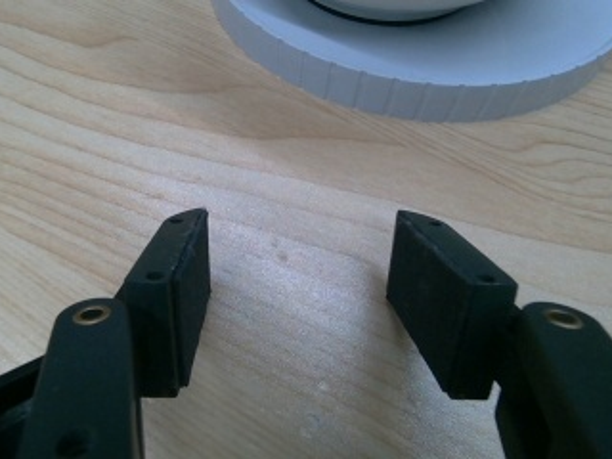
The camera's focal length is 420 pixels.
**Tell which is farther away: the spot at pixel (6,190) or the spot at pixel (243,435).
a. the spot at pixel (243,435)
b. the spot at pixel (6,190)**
b

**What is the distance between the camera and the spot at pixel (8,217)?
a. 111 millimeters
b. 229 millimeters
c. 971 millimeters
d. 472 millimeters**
a

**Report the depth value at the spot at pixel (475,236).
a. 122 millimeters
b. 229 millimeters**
a

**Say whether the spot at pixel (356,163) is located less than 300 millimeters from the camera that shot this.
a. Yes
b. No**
a

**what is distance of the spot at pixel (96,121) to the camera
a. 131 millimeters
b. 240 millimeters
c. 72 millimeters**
a

